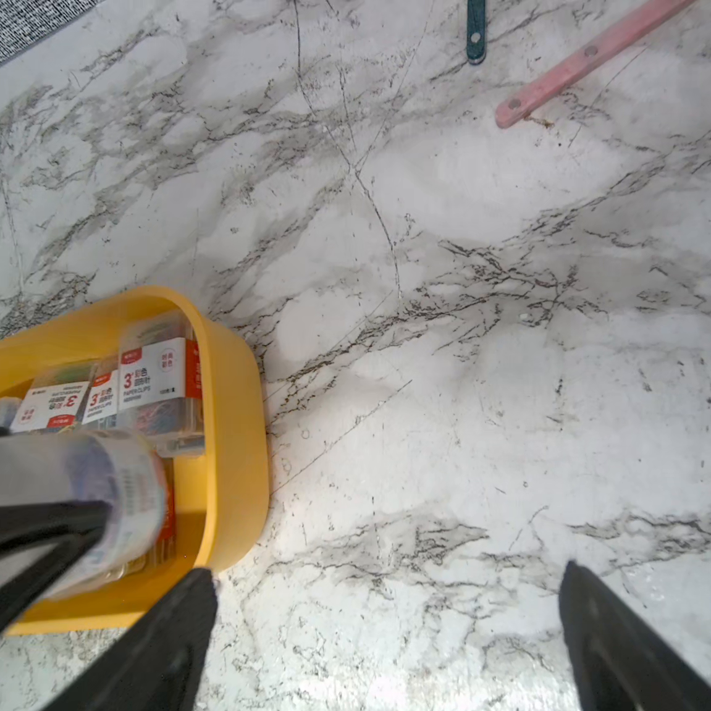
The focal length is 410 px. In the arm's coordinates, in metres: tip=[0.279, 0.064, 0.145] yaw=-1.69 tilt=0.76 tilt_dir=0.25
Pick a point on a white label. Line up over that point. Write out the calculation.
White label: at (154, 364)
Where the gripper would land: (473, 522)
Gap right in the picture ≈ -0.173 m
Gap up in the picture ≈ 0.079 m
Picture right, in the arm's axes = (cos(yaw), sin(yaw)) = (cos(-1.69), sin(-1.69)) = (-0.119, -0.993)
Picture up, in the arm's axes = (-sin(yaw), cos(yaw)) = (0.993, -0.119)
Move = gap right * picture right + gap up * picture up = -0.173 * (-0.119, -0.993) + 0.079 * (0.993, -0.119) = (0.099, 0.162) m
Goal = tip + move = (0.279, 0.064) + (0.099, 0.162) = (0.378, 0.226) m
Distance to move = sqrt(0.099^2 + 0.162^2) = 0.190 m
Lined up before moving (within 0.02 m)? 0.190 >= 0.02, so no
